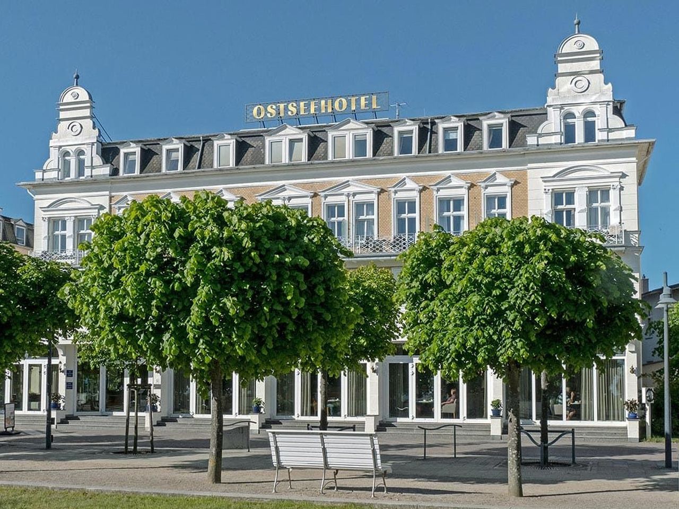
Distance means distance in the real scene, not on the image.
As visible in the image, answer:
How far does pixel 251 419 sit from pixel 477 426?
8.04 metres

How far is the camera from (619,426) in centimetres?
2992

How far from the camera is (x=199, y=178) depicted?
35.8m

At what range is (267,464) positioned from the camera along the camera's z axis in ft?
62.1

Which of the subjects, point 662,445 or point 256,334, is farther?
point 662,445

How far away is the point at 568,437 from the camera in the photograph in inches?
1124

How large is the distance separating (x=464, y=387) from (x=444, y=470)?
14.0m

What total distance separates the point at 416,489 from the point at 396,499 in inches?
56.0

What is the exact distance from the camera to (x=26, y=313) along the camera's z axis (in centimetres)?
1997

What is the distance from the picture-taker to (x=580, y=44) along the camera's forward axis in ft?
106

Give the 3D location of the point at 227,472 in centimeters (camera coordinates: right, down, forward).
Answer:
(-221, 432, 1738)

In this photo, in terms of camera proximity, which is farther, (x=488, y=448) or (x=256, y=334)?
(x=488, y=448)

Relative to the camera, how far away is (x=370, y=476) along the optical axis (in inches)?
650

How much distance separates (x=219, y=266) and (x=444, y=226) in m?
19.7

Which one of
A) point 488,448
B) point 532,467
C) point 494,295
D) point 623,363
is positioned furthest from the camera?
point 623,363

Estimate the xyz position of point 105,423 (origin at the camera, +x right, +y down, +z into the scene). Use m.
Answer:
(-8.99, 6.52, 33.75)

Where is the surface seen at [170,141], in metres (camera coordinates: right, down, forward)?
(-7.16, -4.76, 37.03)

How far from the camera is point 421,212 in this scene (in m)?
33.2

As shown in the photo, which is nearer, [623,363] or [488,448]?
[488,448]

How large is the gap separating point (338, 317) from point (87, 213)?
24160 millimetres

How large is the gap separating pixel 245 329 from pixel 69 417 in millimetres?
23863

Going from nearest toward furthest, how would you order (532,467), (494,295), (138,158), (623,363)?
1. (494,295)
2. (532,467)
3. (623,363)
4. (138,158)

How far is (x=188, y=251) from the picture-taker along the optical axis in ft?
47.5
